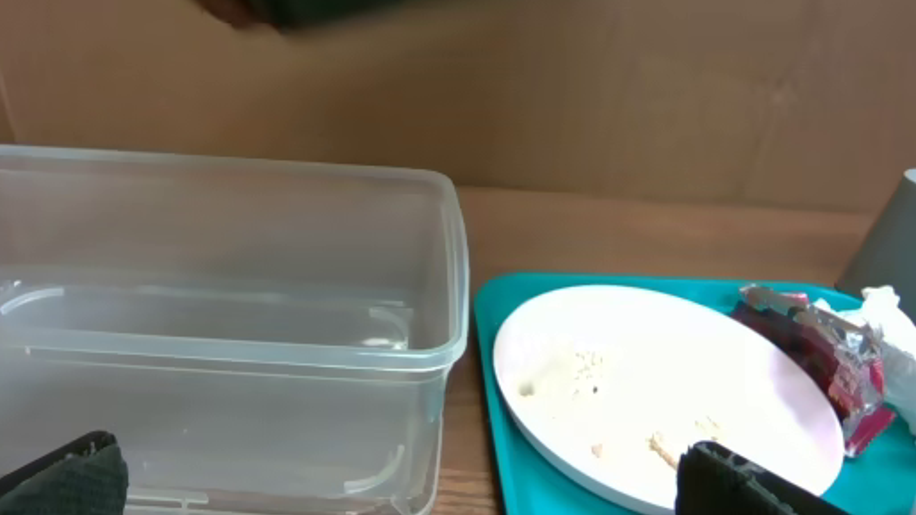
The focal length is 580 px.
* **approach-axis distance from the gripper tips to the plate at <690, 362>:** 23.3 cm.
* **lateral move to align with the plate at <690, 362>:** Right by 18.3 cm.
